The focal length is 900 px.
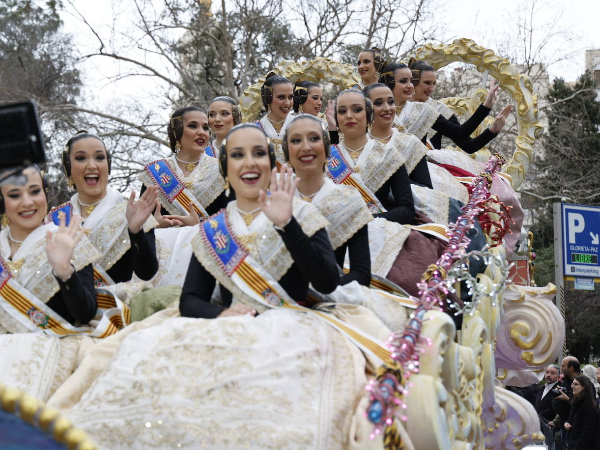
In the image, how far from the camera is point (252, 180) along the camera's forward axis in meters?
4.34

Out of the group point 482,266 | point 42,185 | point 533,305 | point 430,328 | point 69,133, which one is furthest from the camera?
point 69,133

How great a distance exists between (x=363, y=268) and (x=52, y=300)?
63.6 inches

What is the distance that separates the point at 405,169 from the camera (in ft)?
19.9

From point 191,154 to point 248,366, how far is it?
3859 millimetres

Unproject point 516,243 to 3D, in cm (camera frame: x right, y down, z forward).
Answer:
(208, 18, 863)

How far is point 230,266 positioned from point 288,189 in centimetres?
50

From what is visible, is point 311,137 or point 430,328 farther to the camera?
point 311,137

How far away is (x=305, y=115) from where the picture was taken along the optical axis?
507 centimetres

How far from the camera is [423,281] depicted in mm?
4215

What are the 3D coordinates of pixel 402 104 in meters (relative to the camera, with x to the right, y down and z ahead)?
(0.93, -1.09, 8.15)

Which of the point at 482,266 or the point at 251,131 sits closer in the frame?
the point at 251,131

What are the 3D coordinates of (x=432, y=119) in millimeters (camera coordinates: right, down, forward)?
(1206, -958, 8155)

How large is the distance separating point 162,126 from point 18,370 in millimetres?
14631

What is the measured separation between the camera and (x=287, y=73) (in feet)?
30.5

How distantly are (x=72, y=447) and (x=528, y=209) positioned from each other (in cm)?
2181

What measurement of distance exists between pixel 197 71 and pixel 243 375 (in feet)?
62.0

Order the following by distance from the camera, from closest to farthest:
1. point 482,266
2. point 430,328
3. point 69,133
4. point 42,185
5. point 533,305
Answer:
point 430,328
point 42,185
point 482,266
point 533,305
point 69,133

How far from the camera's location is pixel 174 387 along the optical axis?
11.3 ft

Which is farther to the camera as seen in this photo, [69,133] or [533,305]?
[69,133]

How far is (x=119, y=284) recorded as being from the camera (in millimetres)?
5156

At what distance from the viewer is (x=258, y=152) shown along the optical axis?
14.3ft

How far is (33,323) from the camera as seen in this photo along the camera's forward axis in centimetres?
448
